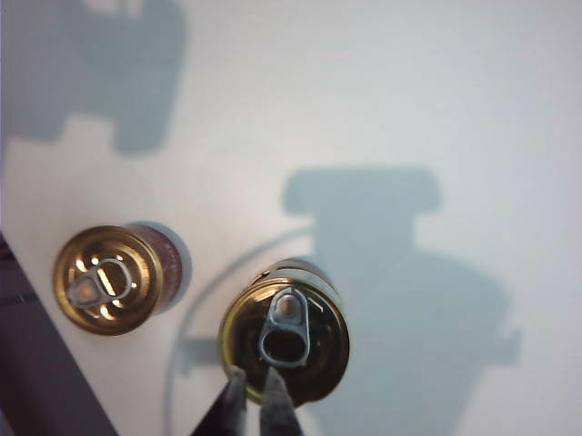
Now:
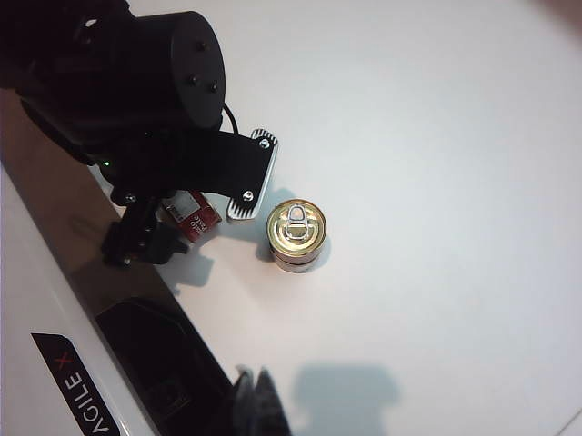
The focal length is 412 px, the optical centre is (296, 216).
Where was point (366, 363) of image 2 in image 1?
out of view
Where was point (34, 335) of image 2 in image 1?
out of view
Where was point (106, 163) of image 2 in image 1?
moved
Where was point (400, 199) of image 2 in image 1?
[507, 231]
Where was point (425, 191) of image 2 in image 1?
[560, 220]
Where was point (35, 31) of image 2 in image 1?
moved
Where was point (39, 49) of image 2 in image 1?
moved
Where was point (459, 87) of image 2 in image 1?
out of view
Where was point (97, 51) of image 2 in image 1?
moved
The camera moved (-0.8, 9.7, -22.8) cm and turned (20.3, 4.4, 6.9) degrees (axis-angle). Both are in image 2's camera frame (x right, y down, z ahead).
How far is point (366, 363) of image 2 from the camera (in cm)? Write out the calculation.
In image 1: out of view, so can't triangulate
Depth by eye: about 39.9 cm
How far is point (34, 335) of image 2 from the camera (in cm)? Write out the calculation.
In image 1: out of view, so can't triangulate
Depth by eye: about 39.7 cm
